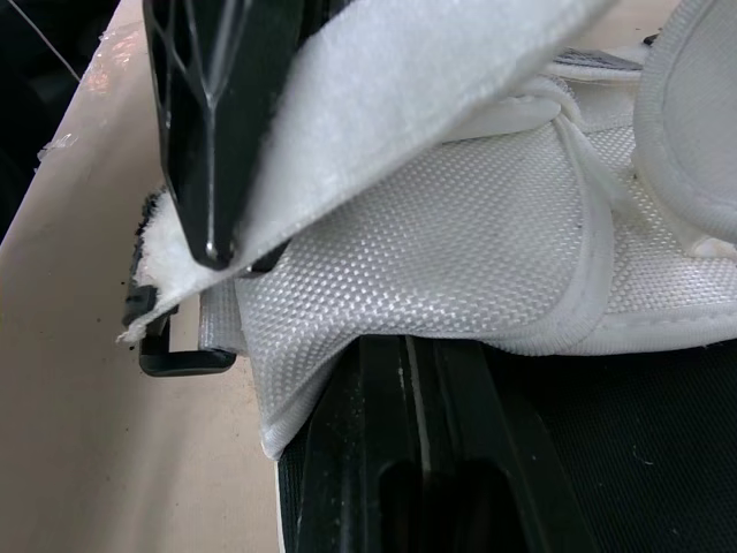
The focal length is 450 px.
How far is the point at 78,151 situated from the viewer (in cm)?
21.0

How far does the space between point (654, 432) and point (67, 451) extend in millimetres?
141

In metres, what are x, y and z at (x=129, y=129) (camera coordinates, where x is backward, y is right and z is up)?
(-0.211, -0.111, 0.069)

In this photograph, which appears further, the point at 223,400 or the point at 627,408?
the point at 223,400

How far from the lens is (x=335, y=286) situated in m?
0.068

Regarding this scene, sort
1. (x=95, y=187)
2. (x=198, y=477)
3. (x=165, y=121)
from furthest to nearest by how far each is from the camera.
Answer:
1. (x=95, y=187)
2. (x=198, y=477)
3. (x=165, y=121)

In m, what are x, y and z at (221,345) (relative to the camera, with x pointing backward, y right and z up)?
(-0.072, -0.023, -0.011)

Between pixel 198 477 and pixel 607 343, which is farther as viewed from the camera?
pixel 198 477

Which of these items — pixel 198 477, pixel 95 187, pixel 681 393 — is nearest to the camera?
pixel 681 393

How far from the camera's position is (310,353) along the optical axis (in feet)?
0.221

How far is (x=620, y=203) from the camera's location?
8.9cm

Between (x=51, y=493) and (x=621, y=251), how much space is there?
0.145 metres

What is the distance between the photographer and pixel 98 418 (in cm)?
12.7

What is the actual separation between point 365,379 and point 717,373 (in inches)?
2.75

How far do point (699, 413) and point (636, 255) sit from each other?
0.031 m

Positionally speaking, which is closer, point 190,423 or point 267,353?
point 267,353

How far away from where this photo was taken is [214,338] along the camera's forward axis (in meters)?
0.072

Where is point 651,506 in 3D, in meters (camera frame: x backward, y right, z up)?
(-0.076, 0.047, -0.038)

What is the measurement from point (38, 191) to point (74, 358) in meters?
0.100

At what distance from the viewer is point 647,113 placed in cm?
7.9

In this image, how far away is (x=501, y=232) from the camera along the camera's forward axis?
0.074m

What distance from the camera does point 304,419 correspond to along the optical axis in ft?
0.244
